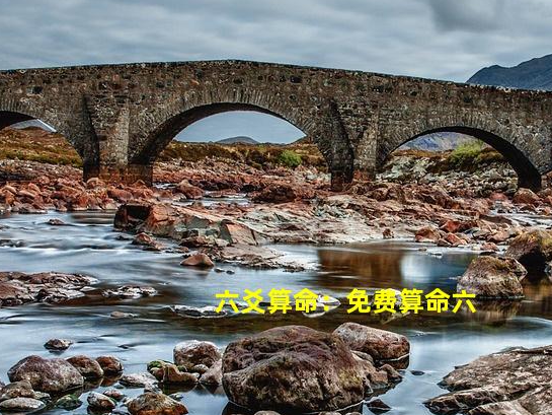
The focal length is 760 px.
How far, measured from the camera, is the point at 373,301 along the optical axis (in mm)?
9460

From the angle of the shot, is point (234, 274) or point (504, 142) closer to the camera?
point (234, 274)

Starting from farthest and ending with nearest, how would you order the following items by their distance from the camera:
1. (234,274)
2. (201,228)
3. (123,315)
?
(201,228) → (234,274) → (123,315)

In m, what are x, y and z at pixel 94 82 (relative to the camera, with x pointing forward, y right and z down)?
(29.48, -6.68, -4.59)

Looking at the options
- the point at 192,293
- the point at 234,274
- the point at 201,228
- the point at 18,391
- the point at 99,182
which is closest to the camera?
the point at 18,391

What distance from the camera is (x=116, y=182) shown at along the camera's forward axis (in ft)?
98.4

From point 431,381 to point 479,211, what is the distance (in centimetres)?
1763

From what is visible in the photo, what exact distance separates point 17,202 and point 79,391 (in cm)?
1777

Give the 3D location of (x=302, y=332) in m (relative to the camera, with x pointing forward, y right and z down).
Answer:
(5.52, 0.20, 0.91)

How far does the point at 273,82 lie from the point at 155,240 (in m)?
14.3

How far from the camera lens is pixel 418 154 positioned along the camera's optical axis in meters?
53.6

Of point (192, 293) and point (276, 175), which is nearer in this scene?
point (192, 293)

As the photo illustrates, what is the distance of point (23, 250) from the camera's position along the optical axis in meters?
13.6

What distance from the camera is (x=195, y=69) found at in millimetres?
28331

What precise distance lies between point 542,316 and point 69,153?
4876 cm

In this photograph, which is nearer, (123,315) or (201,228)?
(123,315)

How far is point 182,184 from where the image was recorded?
28802 millimetres

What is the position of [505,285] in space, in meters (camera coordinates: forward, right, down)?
(9.96, 3.11, 1.05)

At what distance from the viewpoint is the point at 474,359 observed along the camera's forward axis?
641 centimetres

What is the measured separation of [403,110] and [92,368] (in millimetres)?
24187

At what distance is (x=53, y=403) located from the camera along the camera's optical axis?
16.4 ft

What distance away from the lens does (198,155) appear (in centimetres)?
5364

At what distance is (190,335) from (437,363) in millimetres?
2391
